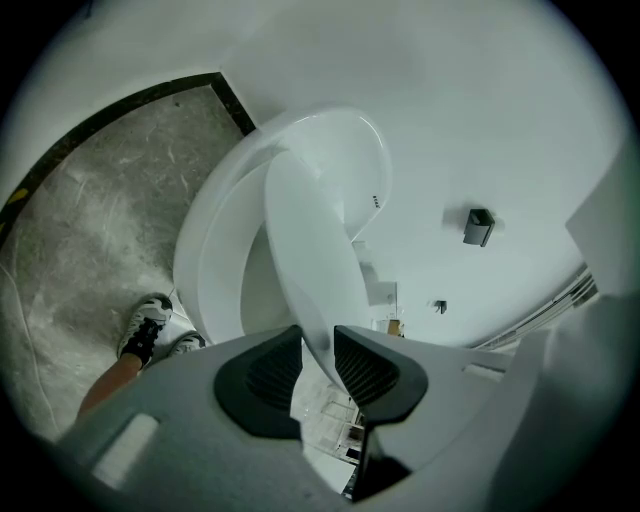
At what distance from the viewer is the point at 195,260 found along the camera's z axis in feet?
0.558

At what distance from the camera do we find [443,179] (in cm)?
52.0

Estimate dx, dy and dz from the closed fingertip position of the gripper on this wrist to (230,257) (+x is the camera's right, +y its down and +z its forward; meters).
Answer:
(-0.135, -0.048, 0.090)

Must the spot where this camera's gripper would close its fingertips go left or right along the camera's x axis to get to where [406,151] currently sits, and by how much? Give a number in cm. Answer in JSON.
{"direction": "right", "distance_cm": 35.4}

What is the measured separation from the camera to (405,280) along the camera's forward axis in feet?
3.964

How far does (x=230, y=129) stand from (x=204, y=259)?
785 mm

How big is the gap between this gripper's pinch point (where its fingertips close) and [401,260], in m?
1.103

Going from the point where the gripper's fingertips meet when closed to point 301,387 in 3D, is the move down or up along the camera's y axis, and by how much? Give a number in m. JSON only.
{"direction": "down", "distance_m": 1.031}

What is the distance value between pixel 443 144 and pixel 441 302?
5.048 ft

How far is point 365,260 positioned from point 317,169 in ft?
3.037

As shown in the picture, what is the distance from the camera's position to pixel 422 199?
2.086ft

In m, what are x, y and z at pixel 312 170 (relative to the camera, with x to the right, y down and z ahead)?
(-0.016, -0.217, 0.364)

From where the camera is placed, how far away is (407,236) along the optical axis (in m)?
0.847

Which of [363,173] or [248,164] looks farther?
[363,173]

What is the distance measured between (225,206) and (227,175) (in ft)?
0.190

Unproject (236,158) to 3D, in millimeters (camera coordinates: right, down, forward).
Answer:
(-141, -164, 215)

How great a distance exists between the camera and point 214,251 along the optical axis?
0.183 m

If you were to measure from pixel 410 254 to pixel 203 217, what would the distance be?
1116 mm

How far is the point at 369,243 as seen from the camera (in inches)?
39.65

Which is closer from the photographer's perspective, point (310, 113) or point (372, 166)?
point (310, 113)

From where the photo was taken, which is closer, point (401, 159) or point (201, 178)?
point (201, 178)

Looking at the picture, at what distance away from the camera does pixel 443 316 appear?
155.5 cm

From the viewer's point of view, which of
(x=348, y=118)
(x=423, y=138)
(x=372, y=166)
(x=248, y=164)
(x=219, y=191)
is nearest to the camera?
(x=219, y=191)

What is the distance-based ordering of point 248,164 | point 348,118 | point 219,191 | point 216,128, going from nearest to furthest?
point 219,191 → point 248,164 → point 348,118 → point 216,128

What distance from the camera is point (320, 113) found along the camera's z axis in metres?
0.228

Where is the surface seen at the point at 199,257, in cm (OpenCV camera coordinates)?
(-15.7, 0.5, 16.9)

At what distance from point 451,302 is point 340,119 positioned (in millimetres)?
1874
